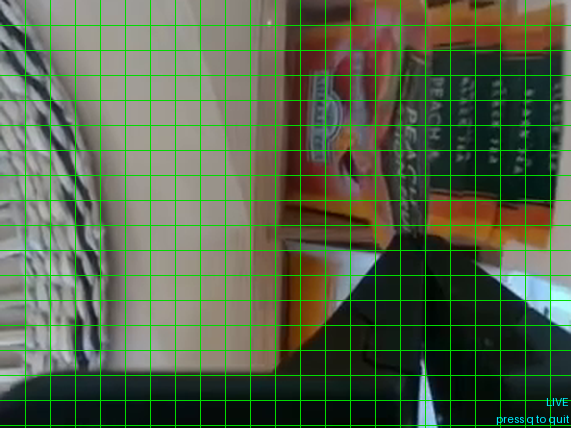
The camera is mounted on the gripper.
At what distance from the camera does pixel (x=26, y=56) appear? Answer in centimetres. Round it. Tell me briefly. Pixel (x=26, y=56) is at a depth of 21 cm.
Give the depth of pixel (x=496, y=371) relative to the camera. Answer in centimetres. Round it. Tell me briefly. The distance between the lens and pixel (x=496, y=371) is 6 cm.
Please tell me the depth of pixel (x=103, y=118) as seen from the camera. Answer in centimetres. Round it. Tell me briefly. Looking through the camera, pixel (x=103, y=118) is about 21 cm away.
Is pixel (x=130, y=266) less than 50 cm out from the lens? yes
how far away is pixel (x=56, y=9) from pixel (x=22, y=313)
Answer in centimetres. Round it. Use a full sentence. Measured point to point, pixel (x=22, y=313) and pixel (x=56, y=9) are 11 cm apart.
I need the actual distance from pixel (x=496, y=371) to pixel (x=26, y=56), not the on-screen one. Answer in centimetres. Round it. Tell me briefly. The distance separating pixel (x=496, y=371) and pixel (x=26, y=56) is roughly 21 cm.
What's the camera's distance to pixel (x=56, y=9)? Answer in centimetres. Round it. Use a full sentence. The distance between the camera and pixel (x=56, y=9) comes out to 21 cm.
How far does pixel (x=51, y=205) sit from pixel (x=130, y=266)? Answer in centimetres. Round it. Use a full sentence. The direct distance between pixel (x=130, y=266) and pixel (x=51, y=205) works out to 4 cm.
